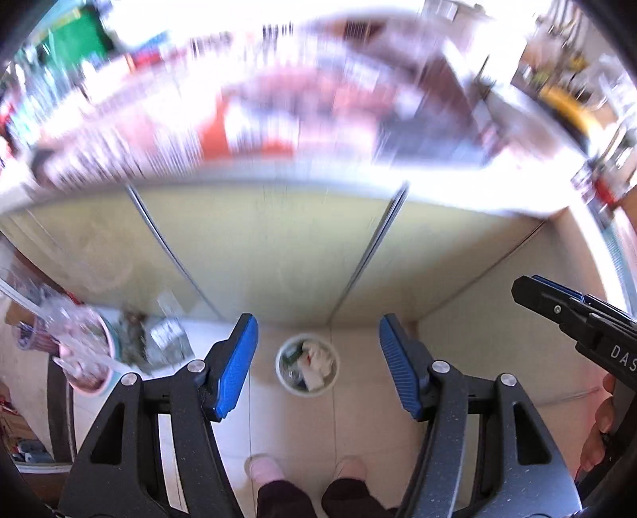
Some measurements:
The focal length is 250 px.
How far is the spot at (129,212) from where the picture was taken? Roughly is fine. The camera is 0.30 m from the spot at (129,212).
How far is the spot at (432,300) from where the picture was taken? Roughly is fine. The camera is 0.66 m from the spot at (432,300).
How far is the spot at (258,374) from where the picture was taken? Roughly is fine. The camera is 0.75 m from the spot at (258,374).
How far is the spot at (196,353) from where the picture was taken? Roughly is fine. The camera is 0.74 m from the spot at (196,353).
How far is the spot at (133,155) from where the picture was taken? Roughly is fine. The camera is 0.19 m from the spot at (133,155).
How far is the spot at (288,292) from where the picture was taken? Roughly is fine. The camera is 0.58 m from the spot at (288,292).
